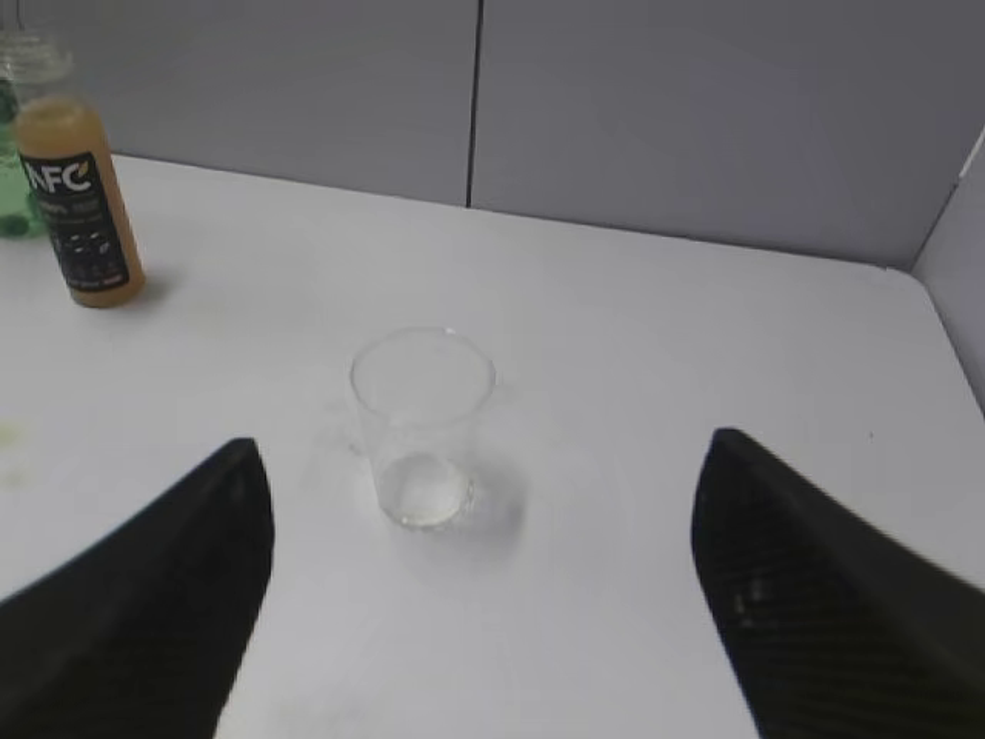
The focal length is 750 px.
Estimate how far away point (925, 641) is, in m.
0.07
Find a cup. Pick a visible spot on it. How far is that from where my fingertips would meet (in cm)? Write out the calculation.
Where the fingertips would meet: pixel (488, 499), depth ≈ 12.1 cm
Cup: pixel (422, 384), depth ≈ 44.4 cm
Forward = object depth - fingertip depth = 44.4 - 12.1 = 32.3 cm
Right of the fingertips ≈ -4.2 cm
Down from the fingertips ≈ 0.0 cm
Total distance = √(forward² + right² + down²) = √(32.3² + (-4.2)² + 0.0²) = 32.6 cm
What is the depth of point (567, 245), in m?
0.63
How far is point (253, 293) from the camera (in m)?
0.56
